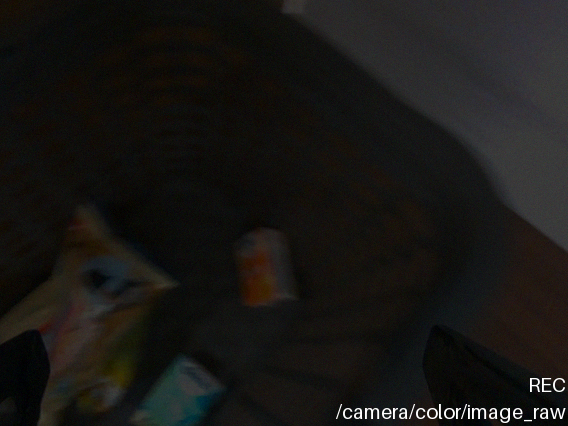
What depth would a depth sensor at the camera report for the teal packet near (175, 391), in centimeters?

38 cm.

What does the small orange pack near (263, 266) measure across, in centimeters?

7 cm.

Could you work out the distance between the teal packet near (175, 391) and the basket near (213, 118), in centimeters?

27 cm.

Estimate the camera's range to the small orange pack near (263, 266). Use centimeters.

42 cm.

